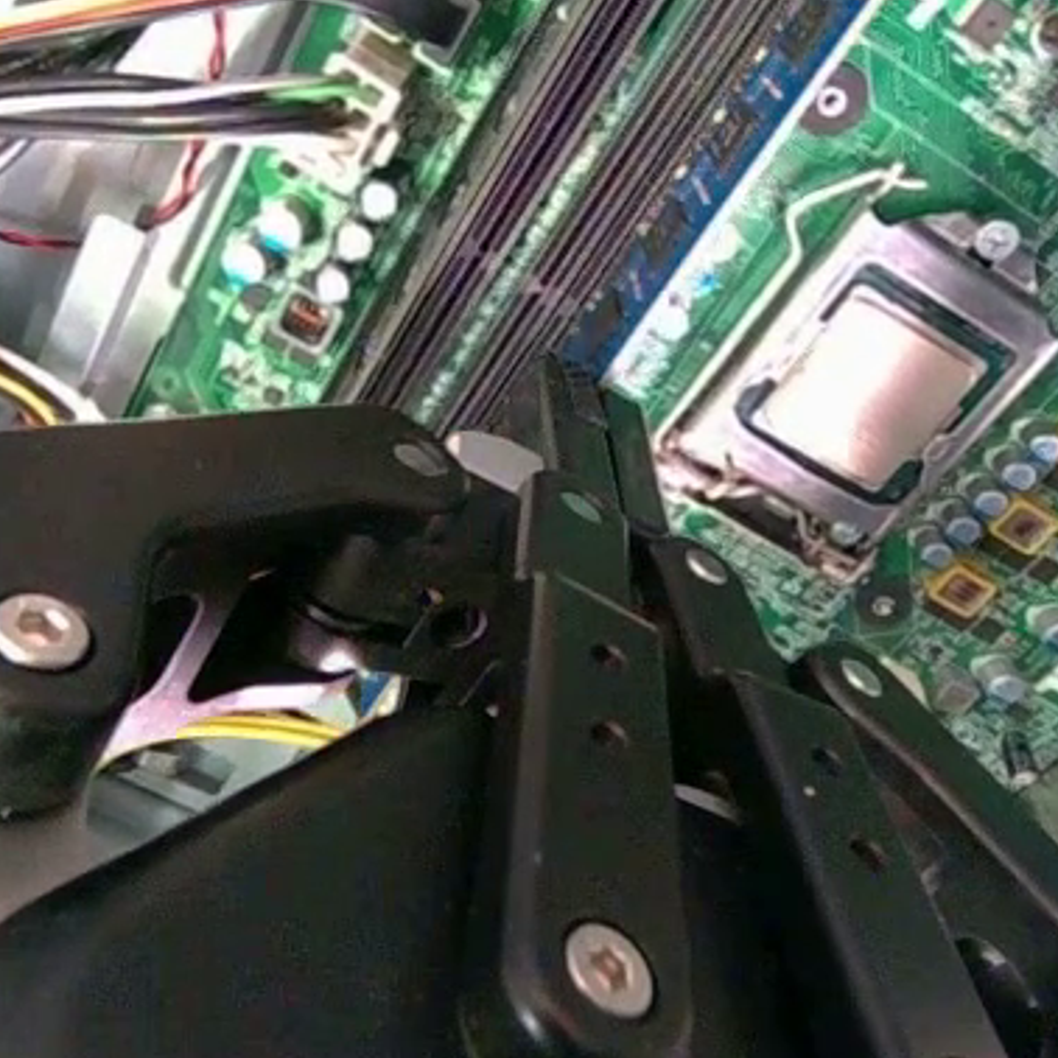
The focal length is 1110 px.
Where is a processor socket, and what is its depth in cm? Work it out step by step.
Position in the image: (821, 429)
Opposite edges: (736, 516), (983, 264)
Size in the image = √((983 - 736)² + (516 - 264)²) = 353 px
Physical size ≈ 6.6 cm
Depth = focal length × physical size / size in the image = 1110 × 6.6 / 353 = 20.8 cm
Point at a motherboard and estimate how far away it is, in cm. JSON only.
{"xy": [947, 177], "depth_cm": 18.9}
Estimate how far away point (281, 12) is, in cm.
19.1
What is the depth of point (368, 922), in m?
0.070
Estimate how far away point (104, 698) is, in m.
0.073
